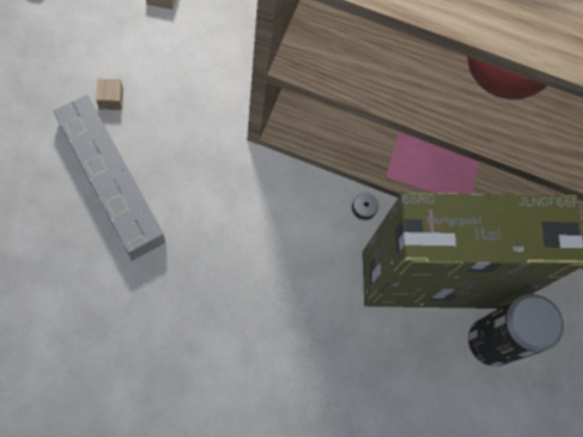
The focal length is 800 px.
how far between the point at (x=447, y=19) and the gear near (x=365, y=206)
0.348 metres
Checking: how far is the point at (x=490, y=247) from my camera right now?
0.691 metres
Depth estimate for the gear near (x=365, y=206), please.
0.916 metres
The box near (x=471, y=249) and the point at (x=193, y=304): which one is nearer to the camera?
the box near (x=471, y=249)
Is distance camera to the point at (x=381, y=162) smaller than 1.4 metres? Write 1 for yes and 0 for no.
1
